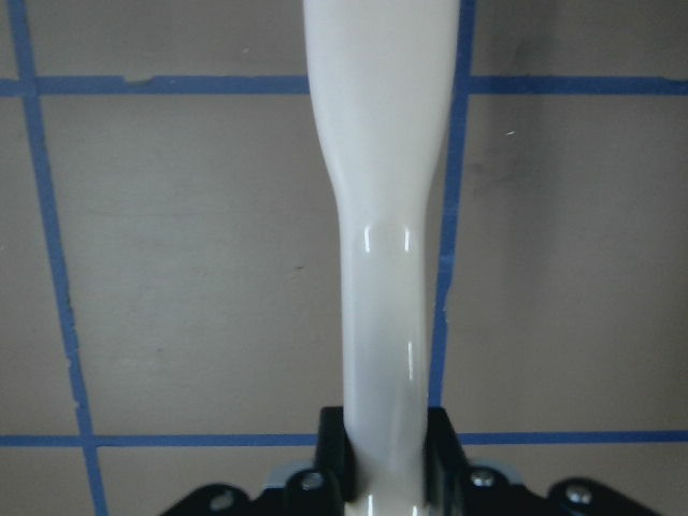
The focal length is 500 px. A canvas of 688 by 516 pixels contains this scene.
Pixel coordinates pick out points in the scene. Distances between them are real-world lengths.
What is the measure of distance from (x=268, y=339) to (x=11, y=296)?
0.554 ft

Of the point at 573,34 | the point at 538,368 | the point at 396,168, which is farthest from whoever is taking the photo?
the point at 538,368

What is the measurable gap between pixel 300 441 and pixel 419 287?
0.837ft

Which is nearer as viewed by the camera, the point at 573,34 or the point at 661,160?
the point at 573,34

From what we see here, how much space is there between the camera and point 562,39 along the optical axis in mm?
277

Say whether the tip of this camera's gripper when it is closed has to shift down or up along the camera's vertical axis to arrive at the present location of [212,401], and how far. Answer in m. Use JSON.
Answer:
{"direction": "down", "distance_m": 0.043}

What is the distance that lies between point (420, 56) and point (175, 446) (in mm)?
329

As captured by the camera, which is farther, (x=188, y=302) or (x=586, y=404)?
(x=586, y=404)

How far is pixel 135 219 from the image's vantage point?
1.007 feet

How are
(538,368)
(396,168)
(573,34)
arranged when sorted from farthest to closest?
(538,368) → (573,34) → (396,168)

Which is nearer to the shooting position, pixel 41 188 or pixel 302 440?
pixel 41 188

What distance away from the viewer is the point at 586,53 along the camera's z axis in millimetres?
280

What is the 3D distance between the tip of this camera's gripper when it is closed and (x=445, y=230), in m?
0.176

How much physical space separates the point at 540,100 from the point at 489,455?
0.250 m

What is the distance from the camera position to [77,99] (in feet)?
0.933

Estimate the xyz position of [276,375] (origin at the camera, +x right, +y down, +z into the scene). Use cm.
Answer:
(-5.1, 8.4, 34.3)

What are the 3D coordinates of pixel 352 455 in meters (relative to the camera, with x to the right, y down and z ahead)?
(0.000, 0.057, 0.141)

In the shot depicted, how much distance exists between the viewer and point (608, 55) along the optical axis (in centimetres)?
28.0

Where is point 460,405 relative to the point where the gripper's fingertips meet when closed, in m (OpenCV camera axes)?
(0.067, 0.047, 0.192)

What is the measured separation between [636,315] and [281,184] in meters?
0.249

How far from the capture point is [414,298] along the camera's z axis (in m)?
0.143

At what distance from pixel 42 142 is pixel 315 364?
0.217 meters

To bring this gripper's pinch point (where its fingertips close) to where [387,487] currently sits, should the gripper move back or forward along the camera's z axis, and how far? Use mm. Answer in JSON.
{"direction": "back", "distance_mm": 20}

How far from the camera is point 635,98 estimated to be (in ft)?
0.944

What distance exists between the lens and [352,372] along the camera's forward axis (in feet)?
0.466

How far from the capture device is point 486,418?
0.355 meters

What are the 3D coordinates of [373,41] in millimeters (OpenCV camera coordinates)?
(6, -57, 134)
